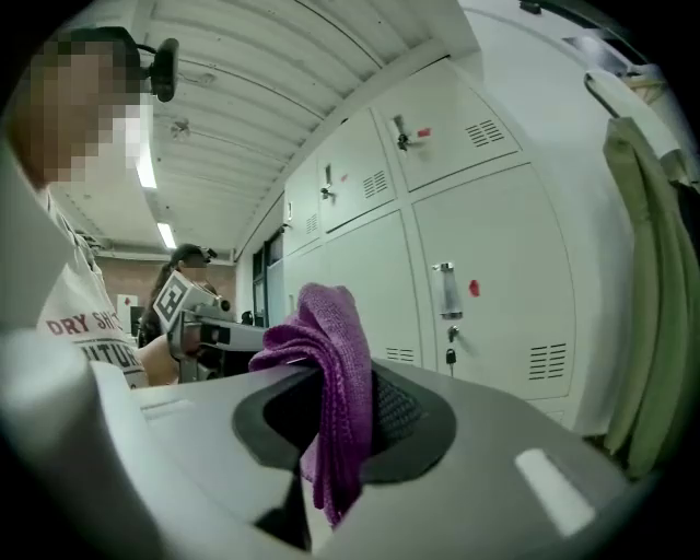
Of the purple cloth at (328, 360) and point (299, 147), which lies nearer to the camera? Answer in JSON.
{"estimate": "purple cloth at (328, 360)"}

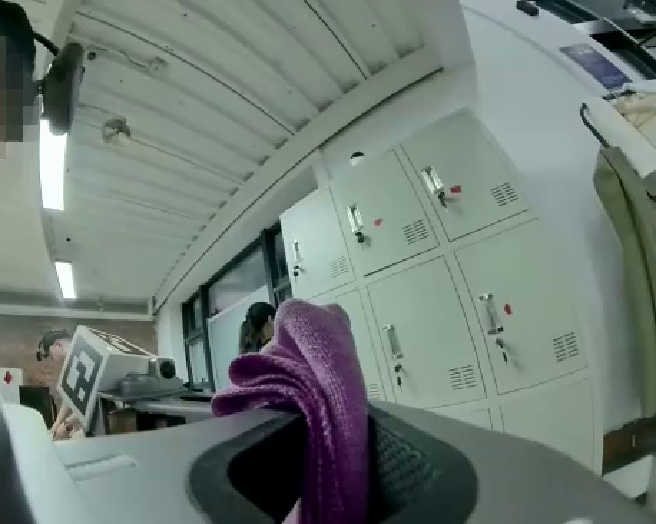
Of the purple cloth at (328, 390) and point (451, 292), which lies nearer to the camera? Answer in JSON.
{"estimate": "purple cloth at (328, 390)"}

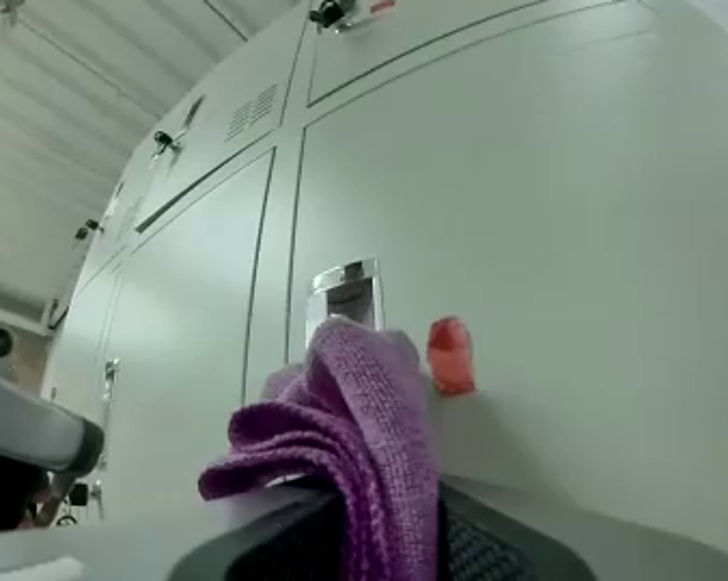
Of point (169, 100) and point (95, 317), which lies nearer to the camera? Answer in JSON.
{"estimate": "point (95, 317)"}

